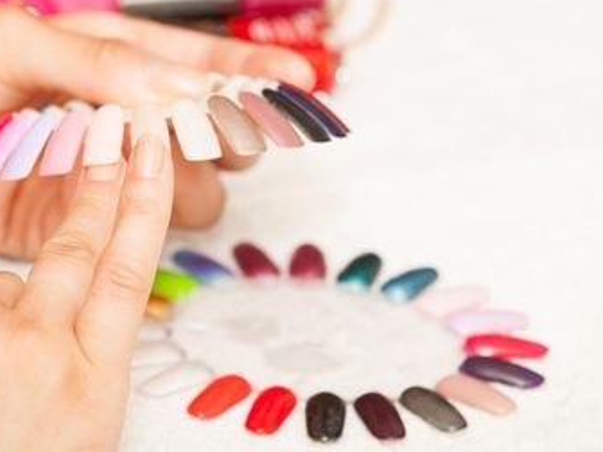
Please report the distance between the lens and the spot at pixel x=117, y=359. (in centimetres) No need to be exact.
~48 centimetres.

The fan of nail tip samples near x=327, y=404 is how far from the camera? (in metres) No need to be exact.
~0.52 metres.

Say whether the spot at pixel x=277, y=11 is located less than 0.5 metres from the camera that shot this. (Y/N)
N.

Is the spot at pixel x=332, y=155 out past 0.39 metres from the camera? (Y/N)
Y.

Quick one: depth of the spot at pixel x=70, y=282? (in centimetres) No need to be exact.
~48 centimetres.

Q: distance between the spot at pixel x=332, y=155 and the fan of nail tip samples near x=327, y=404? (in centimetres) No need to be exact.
~14 centimetres.

